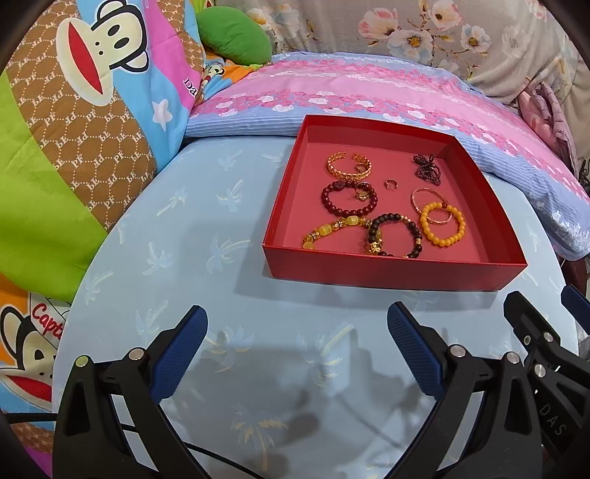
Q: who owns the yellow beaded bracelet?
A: Can't tell who owns it from a photo.
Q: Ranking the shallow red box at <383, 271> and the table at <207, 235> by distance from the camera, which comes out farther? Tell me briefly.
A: The table, it's more distant.
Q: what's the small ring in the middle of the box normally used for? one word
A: Jewelry
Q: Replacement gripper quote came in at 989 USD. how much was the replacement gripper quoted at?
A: 989 USD
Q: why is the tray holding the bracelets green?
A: It isn't green, the tray is red.
